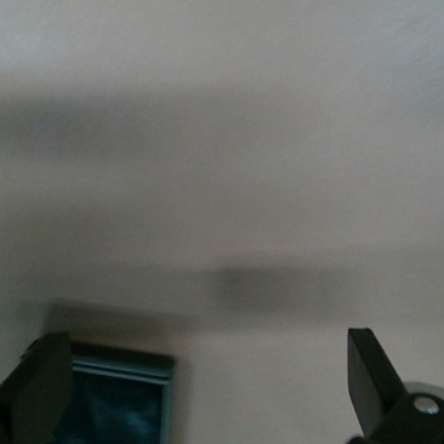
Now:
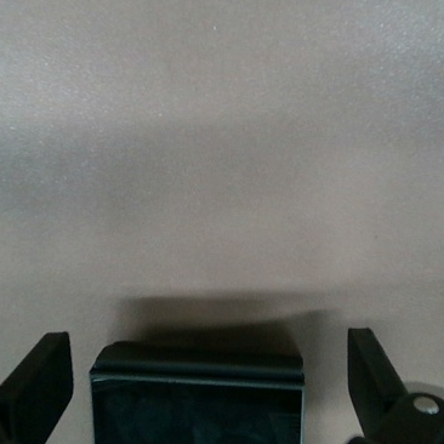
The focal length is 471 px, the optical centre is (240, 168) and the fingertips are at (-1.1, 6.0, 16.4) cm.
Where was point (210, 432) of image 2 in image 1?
[103, 408]
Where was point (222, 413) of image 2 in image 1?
[111, 395]
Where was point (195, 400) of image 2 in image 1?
[93, 384]
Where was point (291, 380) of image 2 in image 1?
[159, 376]
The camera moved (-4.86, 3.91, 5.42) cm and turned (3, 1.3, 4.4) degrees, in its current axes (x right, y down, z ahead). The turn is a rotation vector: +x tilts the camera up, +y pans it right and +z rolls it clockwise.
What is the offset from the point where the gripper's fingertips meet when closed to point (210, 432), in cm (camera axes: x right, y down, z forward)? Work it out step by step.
Same point in image 1: (103, 408)
Lens distortion: small
Without the rotation = (103, 408) rotated by (-3, -1.3, -4.4) degrees = (108, 452)
Disparity in x = 108 − 210 = -102 px
Pixels from centre = 108 − 240 = -132 px
Depth = (focal length × move right − pixels from centre × move ahead) / disparity = (471 × (-4.86) − (-132) × 5.42) / (-102) = (-2289.06 − (-715.44)) / (-102) = -1573.62 / (-102) = 15.4 cm
Right of the camera = (x − centre x) × depth / focal length = (210 − 240) × 15.4 / 471 = -1.0 cm
Down from the camera = (y − centre y) × depth / focal length = (432 − 168) × 15.4 / 471 = 8.6 cm
From the fingertips = (right, down, depth) − fingertips = (-1.0, 8.6, 15.4) − (-1.1, 6.0, 16.4) = (0.1, 2.6, -1.0) cm
Would the fingertips close on that exact spot? no
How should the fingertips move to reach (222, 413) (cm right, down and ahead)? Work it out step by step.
Same point in image 1: (111, 395)
Lens distortion: small
Without the rotation = (111, 395) rotated by (-3, -1.3, -4.4) degrees = (115, 438)
Disparity in x = 115 − 222 = -107 px
Pixels from centre = 115 − 240 = -125 px
Depth = (focal length × move right − pixels from centre × move ahead) / disparity = (471 × (-4.86) − (-125) × 5.42) / (-107) = (-2289.06 − (-677.5)) / (-107) = -1611.56 / (-107) = 15.1 cm
Right of the camera = (x − centre x) × depth / focal length = (222 − 240) × 15.1 / 471 = -0.6 cm
Down from the camera = (y − centre y) × depth / focal length = (413 − 168) × 15.1 / 471 = 7.9 cm
From the fingertips = (right, down, depth) − fingertips = (-0.6, 7.9, 15.1) − (-1.1, 6.0, 16.4) = (0.5, 1.9, -1.3) cm
Would the fingertips close on that exact spot? maybe
